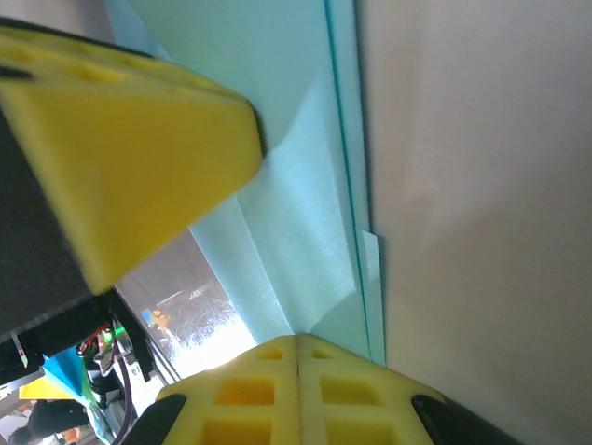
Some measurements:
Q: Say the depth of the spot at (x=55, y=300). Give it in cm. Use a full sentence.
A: The depth of the spot at (x=55, y=300) is 6.4 cm.
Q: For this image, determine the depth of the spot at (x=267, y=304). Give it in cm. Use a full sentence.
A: From the viewpoint of this photo, the spot at (x=267, y=304) is 10.3 cm away.
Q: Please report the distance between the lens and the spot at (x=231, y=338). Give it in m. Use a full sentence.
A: The depth of the spot at (x=231, y=338) is 0.138 m.
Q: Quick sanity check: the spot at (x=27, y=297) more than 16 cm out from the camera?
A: no
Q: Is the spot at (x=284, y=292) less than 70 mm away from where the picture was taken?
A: no
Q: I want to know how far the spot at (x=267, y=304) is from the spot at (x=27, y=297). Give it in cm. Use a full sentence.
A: The segment joining the spot at (x=267, y=304) and the spot at (x=27, y=297) has a length of 5.6 cm.
